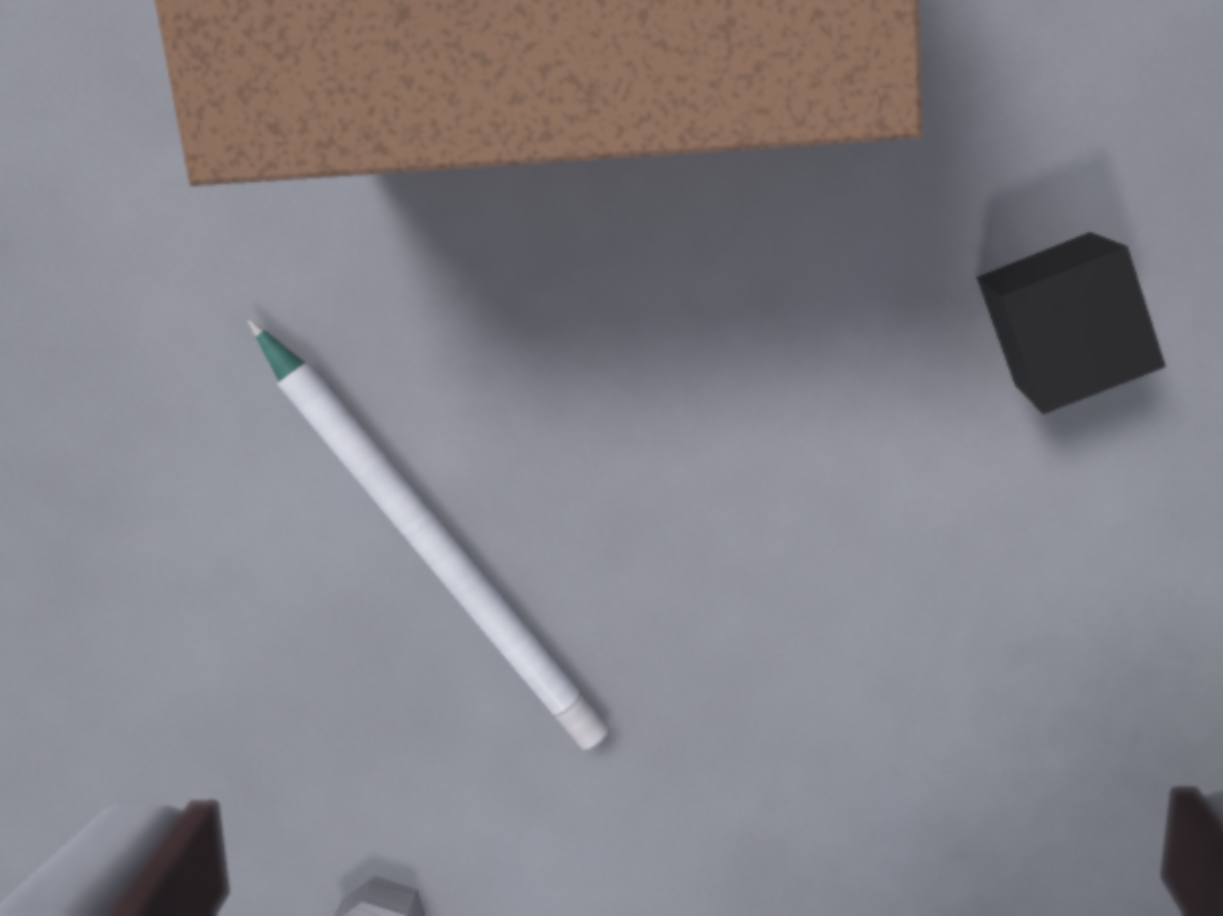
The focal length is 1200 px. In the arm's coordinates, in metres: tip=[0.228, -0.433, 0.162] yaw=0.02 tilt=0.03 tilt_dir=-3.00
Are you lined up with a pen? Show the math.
Pen: pixel (432, 542)
Spot straight below the gripper: (727, 352)
Error right in the image ≈ -0.065 m
Error up in the image ≈ -0.042 m
Image right, in the arm's axes = (cos(yaw), sin(yaw)) = (cos(0.02), sin(0.02)) = (1.000, 0.020)
Image up, in the arm's axes = (-sin(yaw), cos(yaw)) = (-0.020, 1.000)
Move = error right × image right + error up × image up = -0.065 × (1.000, 0.020) + (-0.042) × (-0.020, 1.000) = (-0.064, -0.043) m
Goal = tip + move = (0.228, -0.433) + (-0.064, -0.043) = (0.164, -0.476) m
Length of the move = √((-0.064)² + (-0.043)²) = 0.077 m
Lined up (within 0.02 m)? 0.077 ≥ 0.02, so no
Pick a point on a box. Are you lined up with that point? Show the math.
Box: pixel (530, 57)
Spot straight below the gripper: (727, 352)
Error right in the image ≈ -0.026 m
Error up in the image ≈ 0.058 m
Image right, in the arm's axes = (cos(yaw), sin(yaw)) = (cos(0.02), sin(0.02)) = (1.000, 0.020)
Image up, in the arm's axes = (-sin(yaw), cos(yaw)) = (-0.020, 1.000)
Move = error right × image right + error up × image up = -0.026 × (1.000, 0.020) + 0.058 × (-0.020, 1.000) = (-0.027, 0.057) m
Goal = tip + move = (0.228, -0.433) + (-0.027, 0.057) = (0.201, -0.376) m
Length of the move = √((-0.027)² + 0.057²) = 0.063 m
Lined up (within 0.02 m)? 0.063 ≥ 0.02, so no
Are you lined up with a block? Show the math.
Block: pixel (1071, 321)
Spot straight below the gripper: (727, 352)
Error right in the image ≈ 0.067 m
Error up in the image ≈ 0.012 m
Image right, in the arm's axes = (cos(yaw), sin(yaw)) = (cos(0.02), sin(0.02)) = (1.000, 0.020)
Image up, in the arm's axes = (-sin(yaw), cos(yaw)) = (-0.020, 1.000)
Move = error right × image right + error up × image up = 0.067 × (1.000, 0.020) + 0.012 × (-0.020, 1.000) = (0.067, 0.013) m
Goal = tip + move = (0.228, -0.433) + (0.067, 0.013) = (0.295, -0.420) m
Length of the move = √(0.067² + 0.013²) = 0.068 m
Lined up (within 0.02 m)? 0.068 ≥ 0.02, so no
